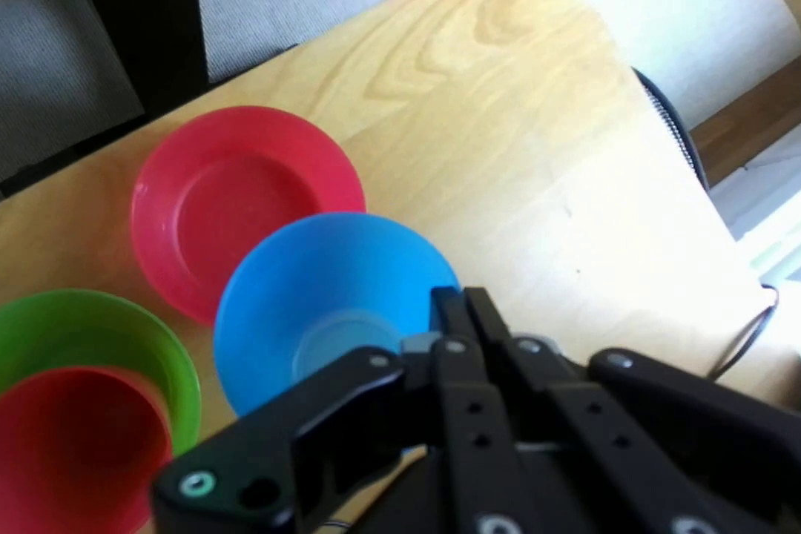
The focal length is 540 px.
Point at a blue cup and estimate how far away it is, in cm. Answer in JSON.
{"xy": [325, 295], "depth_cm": 18.5}
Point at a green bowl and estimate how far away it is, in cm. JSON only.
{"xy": [65, 327], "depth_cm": 28.8}
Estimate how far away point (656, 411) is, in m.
0.109
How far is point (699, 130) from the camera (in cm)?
135.1
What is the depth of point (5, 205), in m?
0.298
